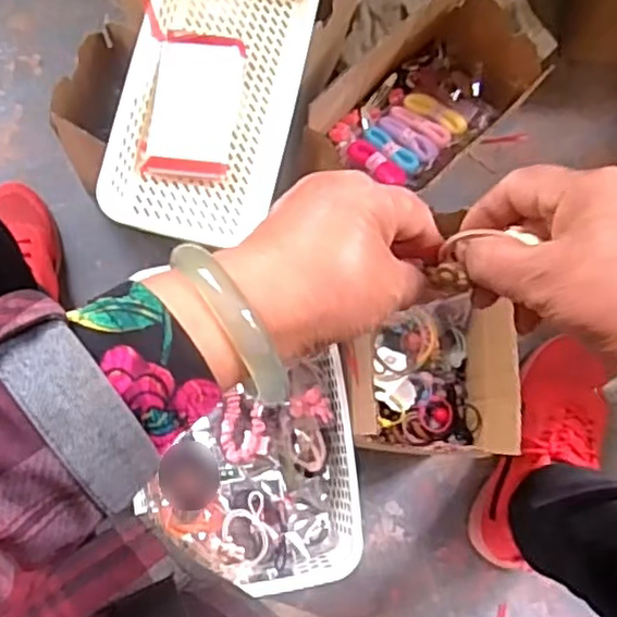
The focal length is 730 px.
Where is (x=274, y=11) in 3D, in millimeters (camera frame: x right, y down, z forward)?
(-30, -258, 625)

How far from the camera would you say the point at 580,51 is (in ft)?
2.779

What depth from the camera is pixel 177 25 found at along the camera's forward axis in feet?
2.005

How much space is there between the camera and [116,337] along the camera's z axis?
26.2 centimetres

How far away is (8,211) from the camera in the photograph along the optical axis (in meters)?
0.703

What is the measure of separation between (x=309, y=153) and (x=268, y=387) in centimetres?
40.8

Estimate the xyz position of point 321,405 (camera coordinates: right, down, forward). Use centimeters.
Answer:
(1.1, 9.0, 69.0)

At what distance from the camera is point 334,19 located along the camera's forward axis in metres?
0.663

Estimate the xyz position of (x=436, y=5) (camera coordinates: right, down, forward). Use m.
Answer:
(0.116, -0.278, 0.677)

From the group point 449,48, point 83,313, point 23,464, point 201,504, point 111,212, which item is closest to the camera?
point 23,464

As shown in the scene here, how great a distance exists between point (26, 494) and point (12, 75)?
0.669 metres

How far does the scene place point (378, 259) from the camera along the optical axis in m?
0.302

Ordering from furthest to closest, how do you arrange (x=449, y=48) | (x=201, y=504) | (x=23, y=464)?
(x=449, y=48), (x=201, y=504), (x=23, y=464)

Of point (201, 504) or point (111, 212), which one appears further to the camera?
point (201, 504)

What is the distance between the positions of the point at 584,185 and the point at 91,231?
0.576 metres

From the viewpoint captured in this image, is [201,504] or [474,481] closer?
[201,504]

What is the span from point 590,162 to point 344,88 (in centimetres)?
34.6

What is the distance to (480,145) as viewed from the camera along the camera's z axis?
33.21 inches

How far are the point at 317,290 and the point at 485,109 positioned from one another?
0.500 meters

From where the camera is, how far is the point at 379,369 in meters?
0.664

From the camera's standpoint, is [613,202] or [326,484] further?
[326,484]

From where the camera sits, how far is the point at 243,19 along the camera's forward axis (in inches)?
24.50

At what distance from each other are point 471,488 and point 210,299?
0.565 m
